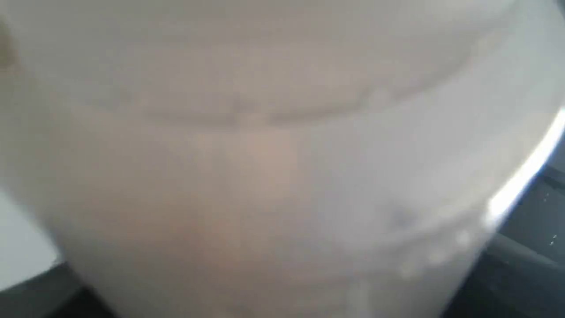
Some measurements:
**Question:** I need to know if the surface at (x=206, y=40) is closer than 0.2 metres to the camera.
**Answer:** No.

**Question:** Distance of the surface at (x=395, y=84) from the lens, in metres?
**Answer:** 0.253 metres.

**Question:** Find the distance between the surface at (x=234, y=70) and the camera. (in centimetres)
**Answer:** 23.9 centimetres.

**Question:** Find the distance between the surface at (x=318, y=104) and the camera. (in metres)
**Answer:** 0.238 metres.

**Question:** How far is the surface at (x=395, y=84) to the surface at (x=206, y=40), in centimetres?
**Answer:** 12.2 centimetres.

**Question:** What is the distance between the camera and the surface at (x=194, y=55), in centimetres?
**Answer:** 24.0 centimetres.

